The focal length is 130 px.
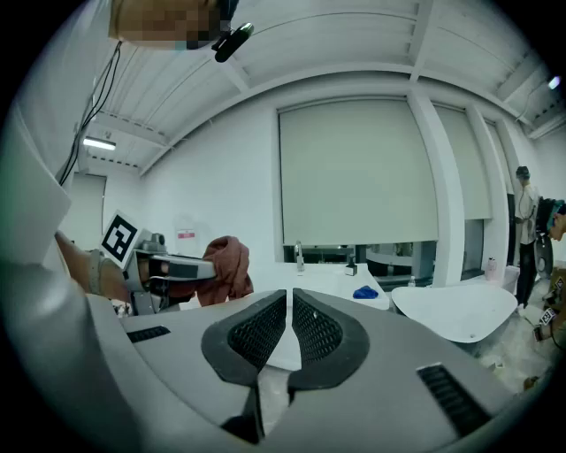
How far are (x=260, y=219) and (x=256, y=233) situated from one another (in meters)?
0.132

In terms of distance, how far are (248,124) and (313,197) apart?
116.1 centimetres

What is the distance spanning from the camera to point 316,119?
4.099 ft

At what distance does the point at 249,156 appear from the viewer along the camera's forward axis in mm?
1298

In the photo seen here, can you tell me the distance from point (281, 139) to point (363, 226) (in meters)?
1.276

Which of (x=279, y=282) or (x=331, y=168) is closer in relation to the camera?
(x=279, y=282)

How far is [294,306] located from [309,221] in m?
1.198

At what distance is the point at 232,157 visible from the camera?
1371 millimetres

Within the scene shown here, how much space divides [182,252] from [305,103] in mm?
2264

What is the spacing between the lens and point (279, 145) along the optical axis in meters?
1.364

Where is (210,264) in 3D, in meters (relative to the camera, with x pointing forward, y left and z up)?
(0.192, 0.126, -0.065)

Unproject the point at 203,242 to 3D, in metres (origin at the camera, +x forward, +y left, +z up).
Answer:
(1.486, 1.046, -0.223)

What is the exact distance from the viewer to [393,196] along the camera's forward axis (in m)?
1.033

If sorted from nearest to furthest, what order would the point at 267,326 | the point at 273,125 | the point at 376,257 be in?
the point at 267,326 → the point at 273,125 → the point at 376,257

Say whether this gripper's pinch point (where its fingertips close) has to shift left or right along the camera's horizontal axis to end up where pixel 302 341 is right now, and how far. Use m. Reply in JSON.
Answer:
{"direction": "right", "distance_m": 0.018}

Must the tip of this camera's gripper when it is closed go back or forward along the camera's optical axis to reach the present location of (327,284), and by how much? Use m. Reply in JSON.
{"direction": "forward", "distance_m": 0.716}

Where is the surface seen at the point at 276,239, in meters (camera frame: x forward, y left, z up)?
(1.240, 0.113, -0.135)

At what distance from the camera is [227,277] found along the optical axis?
199 millimetres

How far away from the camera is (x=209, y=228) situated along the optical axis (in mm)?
1457

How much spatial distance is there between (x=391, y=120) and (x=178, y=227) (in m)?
2.648

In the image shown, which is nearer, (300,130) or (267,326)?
(267,326)

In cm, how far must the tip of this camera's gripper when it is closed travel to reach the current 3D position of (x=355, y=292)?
63.1

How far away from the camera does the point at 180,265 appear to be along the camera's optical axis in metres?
0.164

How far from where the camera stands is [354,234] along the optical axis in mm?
1148

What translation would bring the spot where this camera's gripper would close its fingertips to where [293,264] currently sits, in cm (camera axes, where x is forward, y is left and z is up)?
(105.7, -4.9, -30.5)

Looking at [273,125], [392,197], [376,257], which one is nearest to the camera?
[392,197]
